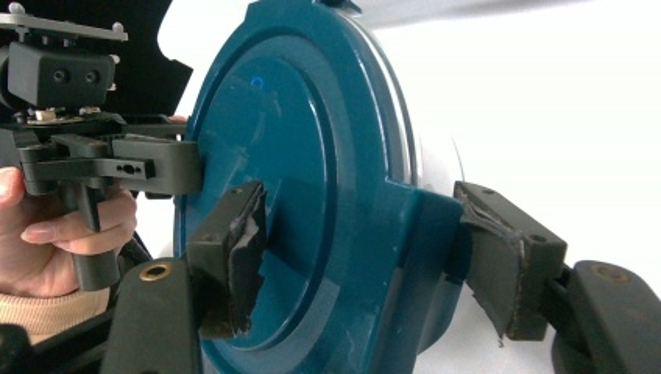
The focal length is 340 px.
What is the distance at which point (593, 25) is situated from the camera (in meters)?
0.132

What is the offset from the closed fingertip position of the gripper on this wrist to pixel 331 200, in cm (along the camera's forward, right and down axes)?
(-3.1, -0.9, -0.3)

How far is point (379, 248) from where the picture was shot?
7.0 cm

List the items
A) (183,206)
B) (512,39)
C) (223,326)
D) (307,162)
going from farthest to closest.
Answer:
(183,206)
(512,39)
(307,162)
(223,326)

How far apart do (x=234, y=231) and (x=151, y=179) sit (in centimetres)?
11.8

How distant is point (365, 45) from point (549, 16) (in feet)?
0.375

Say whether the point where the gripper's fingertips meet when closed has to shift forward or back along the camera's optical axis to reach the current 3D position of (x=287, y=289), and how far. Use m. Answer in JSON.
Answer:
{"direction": "back", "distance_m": 0.020}

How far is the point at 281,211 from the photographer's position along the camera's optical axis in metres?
0.097

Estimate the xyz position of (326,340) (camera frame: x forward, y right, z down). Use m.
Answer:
(0.080, -0.001, 0.037)

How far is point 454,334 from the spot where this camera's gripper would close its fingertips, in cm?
7.0

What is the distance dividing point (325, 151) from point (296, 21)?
4.2 centimetres

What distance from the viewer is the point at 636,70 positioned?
11.8 cm

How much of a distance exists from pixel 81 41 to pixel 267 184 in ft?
0.583

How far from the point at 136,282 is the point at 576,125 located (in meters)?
0.148

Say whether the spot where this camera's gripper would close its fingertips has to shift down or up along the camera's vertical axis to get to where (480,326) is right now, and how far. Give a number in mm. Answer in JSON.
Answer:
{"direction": "down", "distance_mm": 47}

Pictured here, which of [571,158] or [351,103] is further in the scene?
[571,158]

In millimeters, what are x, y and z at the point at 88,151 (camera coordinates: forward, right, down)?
(167, -120, -17)

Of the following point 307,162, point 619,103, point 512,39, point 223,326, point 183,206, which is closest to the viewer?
point 223,326

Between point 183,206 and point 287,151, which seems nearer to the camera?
point 287,151

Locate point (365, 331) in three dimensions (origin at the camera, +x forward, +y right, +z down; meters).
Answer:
(0.072, 0.008, 0.031)

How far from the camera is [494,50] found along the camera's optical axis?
6.22 inches

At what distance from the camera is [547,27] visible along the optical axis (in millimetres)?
143

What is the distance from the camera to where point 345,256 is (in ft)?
0.256

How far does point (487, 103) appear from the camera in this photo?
0.153 meters

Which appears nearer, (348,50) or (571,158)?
(348,50)

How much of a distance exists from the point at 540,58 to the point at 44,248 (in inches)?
11.94

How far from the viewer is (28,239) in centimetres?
19.5
